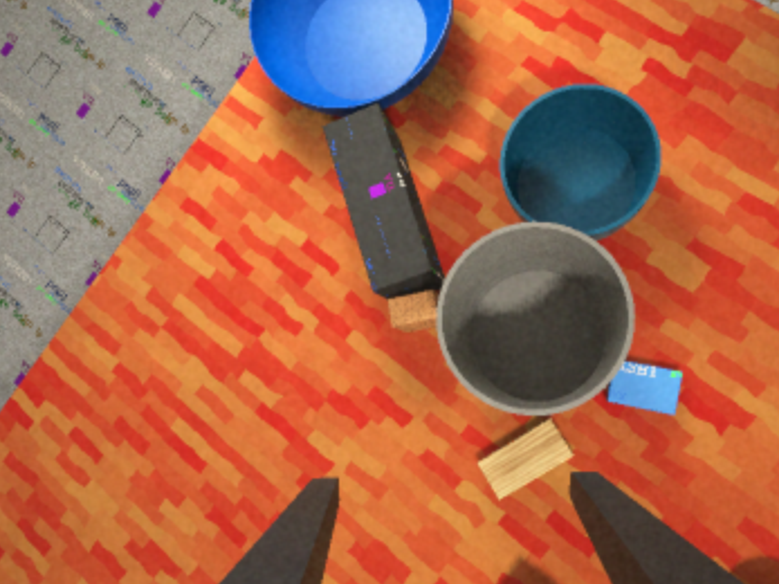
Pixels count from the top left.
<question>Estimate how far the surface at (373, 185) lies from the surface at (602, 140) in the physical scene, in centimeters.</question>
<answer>About 21.5 centimetres.</answer>
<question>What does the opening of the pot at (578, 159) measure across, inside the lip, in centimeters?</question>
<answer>About 12.1 centimetres.</answer>
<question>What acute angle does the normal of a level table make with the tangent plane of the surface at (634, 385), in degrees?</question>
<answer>About 90 degrees.</answer>
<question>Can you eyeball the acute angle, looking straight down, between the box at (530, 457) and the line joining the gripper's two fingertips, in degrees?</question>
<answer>About 30 degrees.</answer>
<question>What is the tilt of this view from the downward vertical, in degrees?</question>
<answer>About 17 degrees.</answer>
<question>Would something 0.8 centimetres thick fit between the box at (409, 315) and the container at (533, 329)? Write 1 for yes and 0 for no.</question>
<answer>1</answer>
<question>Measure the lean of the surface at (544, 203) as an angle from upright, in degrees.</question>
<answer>About 90 degrees.</answer>
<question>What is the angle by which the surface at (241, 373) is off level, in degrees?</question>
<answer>About 0 degrees.</answer>
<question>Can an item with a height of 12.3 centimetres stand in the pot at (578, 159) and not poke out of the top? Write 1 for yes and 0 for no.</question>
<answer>0</answer>
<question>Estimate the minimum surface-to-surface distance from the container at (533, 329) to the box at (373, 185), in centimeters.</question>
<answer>About 3.0 centimetres.</answer>
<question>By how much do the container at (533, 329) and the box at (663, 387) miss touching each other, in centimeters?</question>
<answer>About 0.7 centimetres.</answer>
